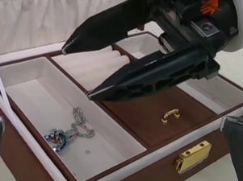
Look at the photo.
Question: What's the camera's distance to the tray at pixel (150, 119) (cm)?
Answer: 26

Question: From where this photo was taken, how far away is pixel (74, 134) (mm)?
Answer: 263

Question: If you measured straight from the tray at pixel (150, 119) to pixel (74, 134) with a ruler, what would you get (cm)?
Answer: 6

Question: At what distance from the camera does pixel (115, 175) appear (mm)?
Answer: 210

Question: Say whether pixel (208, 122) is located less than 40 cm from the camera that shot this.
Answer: Yes.

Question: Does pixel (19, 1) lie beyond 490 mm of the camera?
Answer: No.

